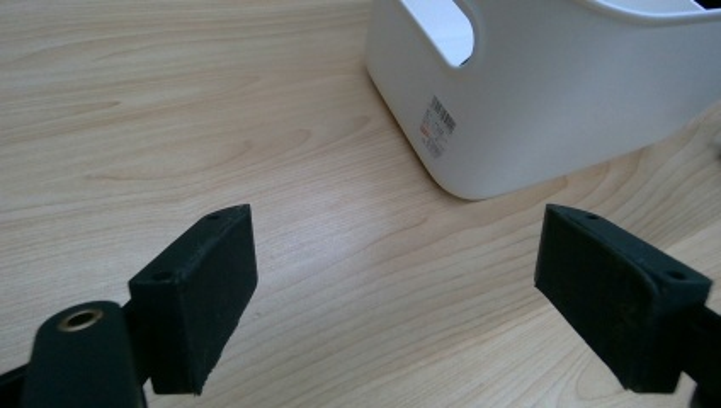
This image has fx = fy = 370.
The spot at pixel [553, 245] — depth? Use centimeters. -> 9.2 cm
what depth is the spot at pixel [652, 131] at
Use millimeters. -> 273 mm
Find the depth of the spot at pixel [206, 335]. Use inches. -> 2.8 in
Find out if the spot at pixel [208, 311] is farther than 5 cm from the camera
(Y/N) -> Y
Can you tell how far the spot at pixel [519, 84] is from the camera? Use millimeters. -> 167 mm
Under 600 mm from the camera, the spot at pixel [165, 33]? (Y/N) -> Y
